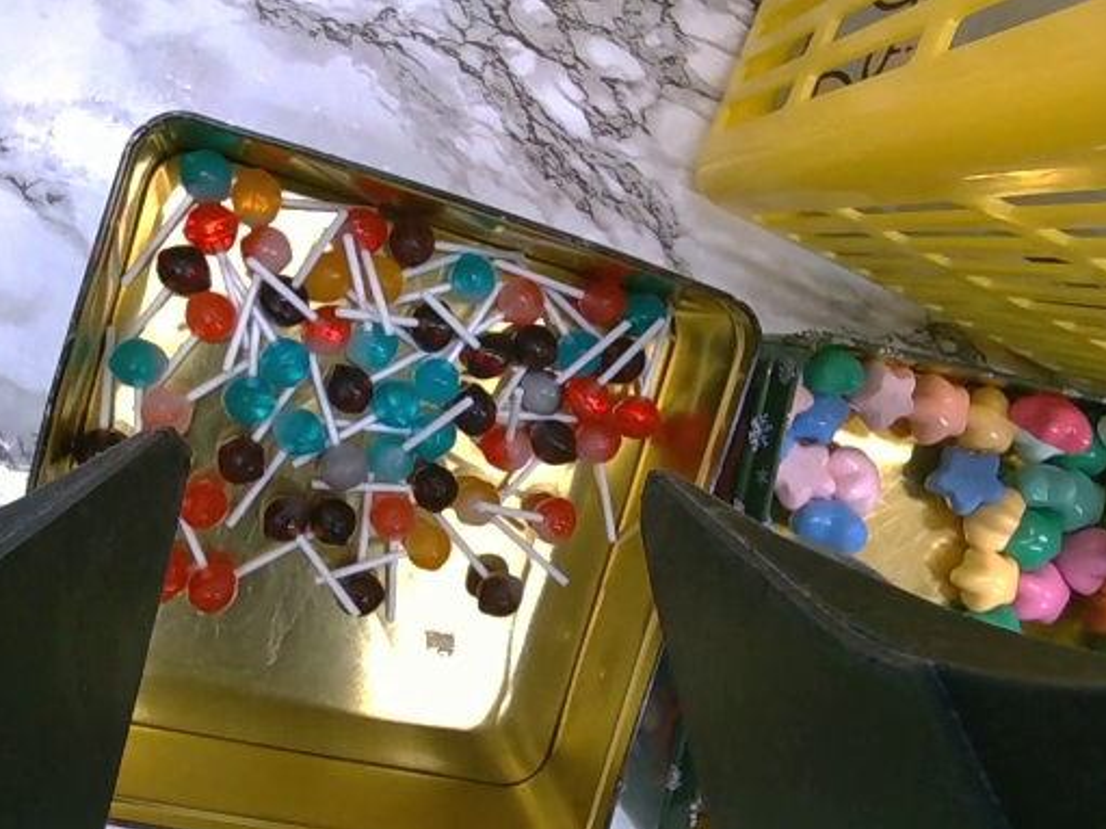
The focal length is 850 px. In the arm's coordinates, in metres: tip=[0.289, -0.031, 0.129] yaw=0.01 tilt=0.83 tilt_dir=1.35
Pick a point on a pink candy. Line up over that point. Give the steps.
Pink candy: at (1042, 600)
Going straight down, the gripper lands at: (335, 428)
Gap right in the picture ≈ 0.251 m
Gap up in the picture ≈ -0.070 m
Picture right, in the arm's axes = (cos(yaw), sin(yaw)) = (cos(0.01), sin(0.01)) = (1.000, 0.010)
Picture up, in the arm's axes = (-sin(yaw), cos(yaw)) = (-0.010, 1.000)
Move = gap right * picture right + gap up * picture up = 0.251 * (1.000, 0.010) + (-0.070) * (-0.010, 1.000) = (0.252, -0.067) m
Goal = tip + move = (0.289, -0.031) + (0.252, -0.067) = (0.541, -0.098) m
Distance to move = sqrt(0.252^2 + (-0.067)^2) = 0.261 m
Lined up to begin with (within 0.02 m)? 0.261 >= 0.02, so no
